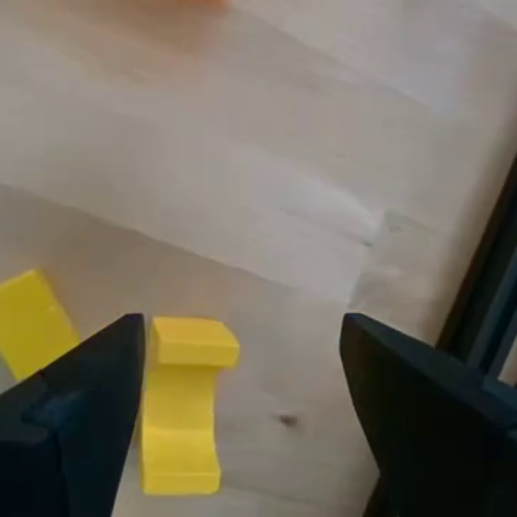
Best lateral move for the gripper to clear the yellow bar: right.
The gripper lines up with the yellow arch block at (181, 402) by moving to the left.
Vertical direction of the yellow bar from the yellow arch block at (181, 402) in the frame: up
